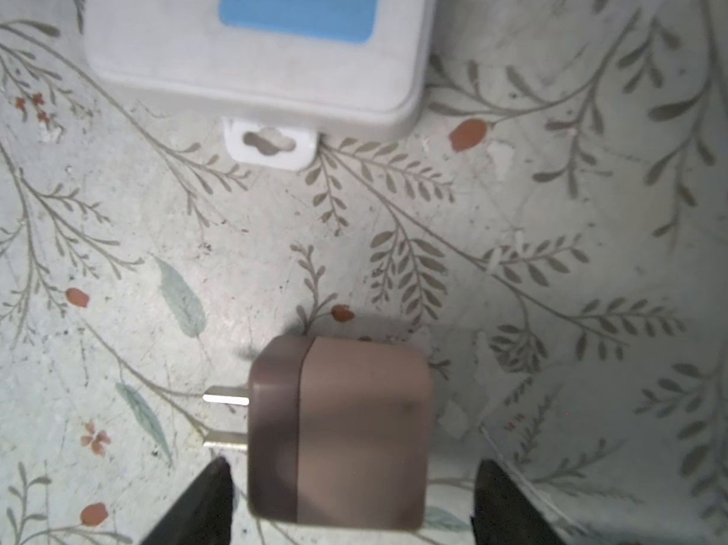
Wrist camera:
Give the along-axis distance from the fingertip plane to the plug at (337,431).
About 8 mm.
